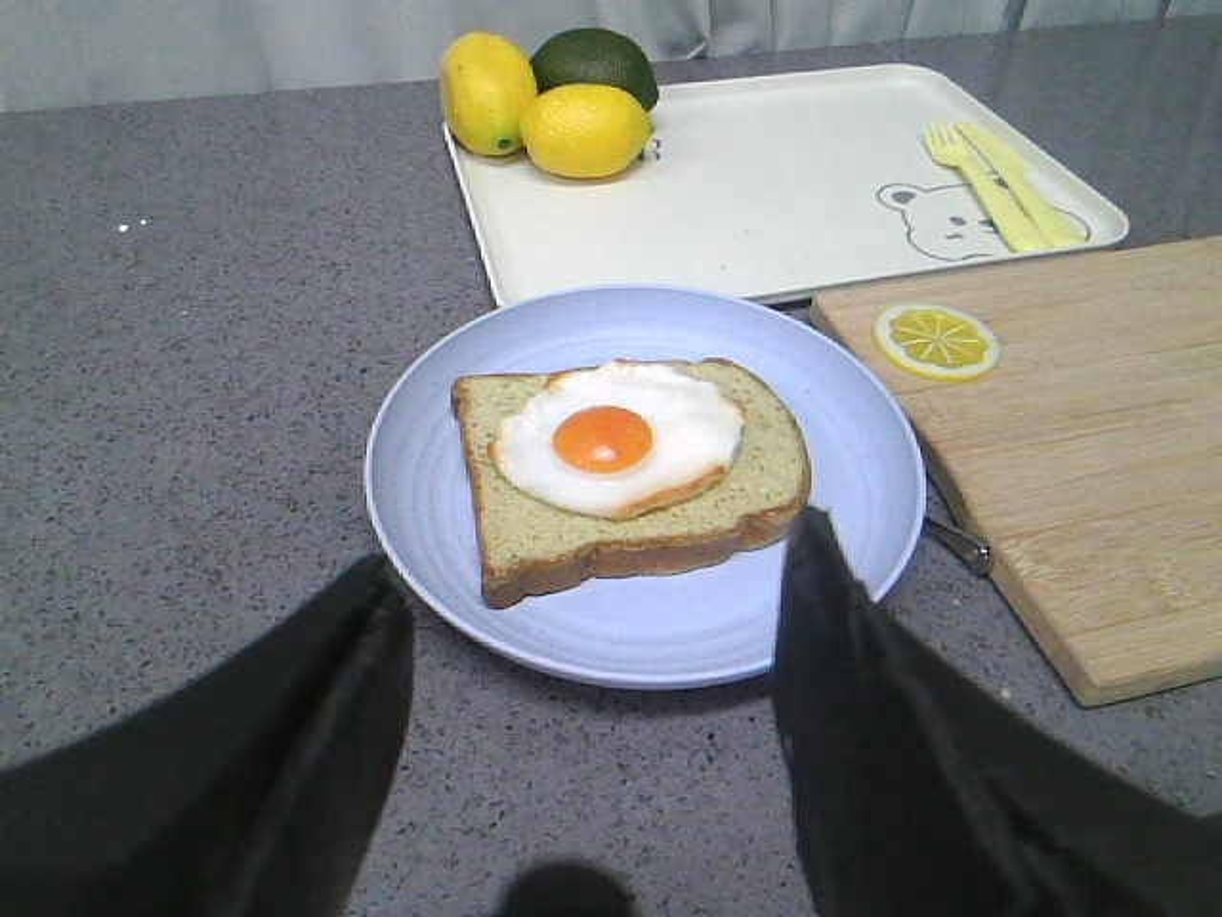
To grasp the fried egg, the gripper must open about 10.2 centimetres.
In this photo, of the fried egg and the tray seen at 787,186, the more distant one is the tray.
